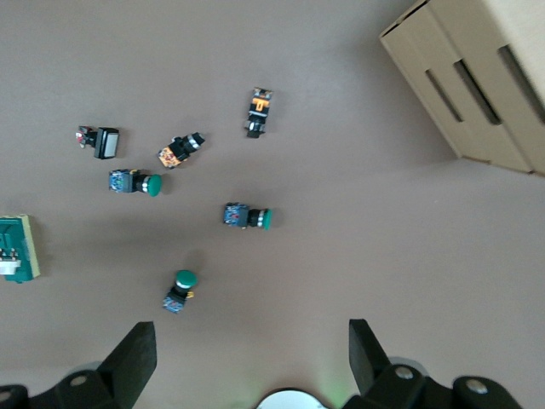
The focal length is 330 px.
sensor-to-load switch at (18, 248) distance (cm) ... 58.0
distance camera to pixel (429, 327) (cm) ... 64.4
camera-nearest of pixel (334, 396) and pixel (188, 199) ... pixel (188, 199)
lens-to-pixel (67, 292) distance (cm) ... 63.8
